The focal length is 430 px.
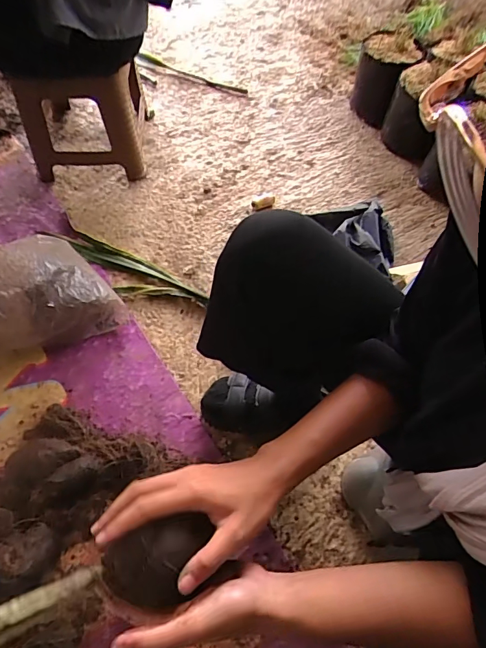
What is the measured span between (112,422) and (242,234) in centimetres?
46.3

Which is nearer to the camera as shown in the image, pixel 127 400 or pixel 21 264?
pixel 21 264

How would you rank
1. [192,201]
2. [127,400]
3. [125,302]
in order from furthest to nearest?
[192,201] > [125,302] > [127,400]

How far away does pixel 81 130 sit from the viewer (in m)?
1.098

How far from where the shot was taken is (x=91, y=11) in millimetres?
684

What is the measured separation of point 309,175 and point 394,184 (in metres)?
0.211

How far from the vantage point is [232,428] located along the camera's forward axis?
76.0 centimetres

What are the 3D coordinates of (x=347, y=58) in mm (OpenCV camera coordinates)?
(306, -780, 1262)

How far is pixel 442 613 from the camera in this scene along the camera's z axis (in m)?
0.335

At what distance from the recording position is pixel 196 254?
0.933 m

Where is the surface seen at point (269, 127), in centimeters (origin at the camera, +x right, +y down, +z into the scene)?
(6.9, -51.8, 113.6)

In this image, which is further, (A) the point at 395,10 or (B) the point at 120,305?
(A) the point at 395,10

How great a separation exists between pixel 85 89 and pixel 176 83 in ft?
1.504

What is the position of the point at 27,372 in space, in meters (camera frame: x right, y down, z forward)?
(-0.399, 0.091, 0.796)

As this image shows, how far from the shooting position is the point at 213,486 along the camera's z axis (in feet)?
1.159

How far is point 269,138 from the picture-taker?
3.665 ft

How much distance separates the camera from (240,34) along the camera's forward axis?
4.308 ft

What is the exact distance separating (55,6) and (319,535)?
3.011 ft

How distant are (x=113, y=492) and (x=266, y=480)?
0.423 m

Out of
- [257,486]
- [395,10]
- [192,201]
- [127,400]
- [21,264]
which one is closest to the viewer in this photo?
[257,486]

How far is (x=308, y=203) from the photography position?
1.020 meters

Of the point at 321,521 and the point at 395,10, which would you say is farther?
the point at 395,10

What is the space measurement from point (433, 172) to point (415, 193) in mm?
75
